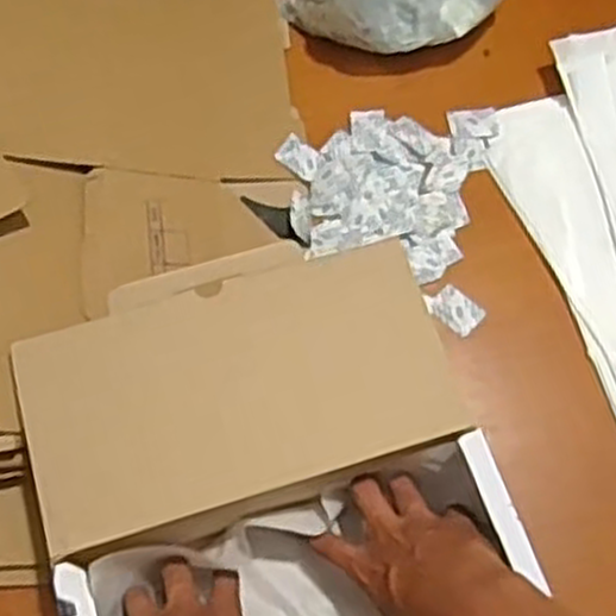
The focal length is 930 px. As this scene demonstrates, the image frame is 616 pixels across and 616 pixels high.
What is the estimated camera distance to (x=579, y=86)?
2.584ft

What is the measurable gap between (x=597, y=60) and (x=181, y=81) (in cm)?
36.1

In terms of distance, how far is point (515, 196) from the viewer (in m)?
0.779

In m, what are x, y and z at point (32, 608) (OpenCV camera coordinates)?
(-0.191, 0.207, 0.653)

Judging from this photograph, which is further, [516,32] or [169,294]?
[516,32]

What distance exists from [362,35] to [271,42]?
0.312 feet

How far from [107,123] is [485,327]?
1.146 ft

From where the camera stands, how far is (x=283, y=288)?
652 millimetres

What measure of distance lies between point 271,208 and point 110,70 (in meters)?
0.185

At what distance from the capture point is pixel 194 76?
2.616 feet

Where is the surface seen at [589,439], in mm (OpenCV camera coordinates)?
(214, 99, 720)

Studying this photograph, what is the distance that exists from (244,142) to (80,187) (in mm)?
154

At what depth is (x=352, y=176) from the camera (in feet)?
2.526

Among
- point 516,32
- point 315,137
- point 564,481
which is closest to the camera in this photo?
point 564,481

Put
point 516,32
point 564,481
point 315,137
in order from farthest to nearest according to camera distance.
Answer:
point 516,32
point 315,137
point 564,481

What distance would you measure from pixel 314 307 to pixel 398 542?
0.547ft

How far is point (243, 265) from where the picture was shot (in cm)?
65.1

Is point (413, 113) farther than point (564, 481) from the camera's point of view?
Yes

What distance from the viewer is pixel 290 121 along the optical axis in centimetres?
80.0

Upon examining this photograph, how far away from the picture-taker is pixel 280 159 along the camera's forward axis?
779mm

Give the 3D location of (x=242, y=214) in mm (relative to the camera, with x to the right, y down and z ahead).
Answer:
(-54, -76, 746)

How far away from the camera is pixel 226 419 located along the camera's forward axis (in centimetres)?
63.4

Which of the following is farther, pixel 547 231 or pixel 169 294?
pixel 547 231
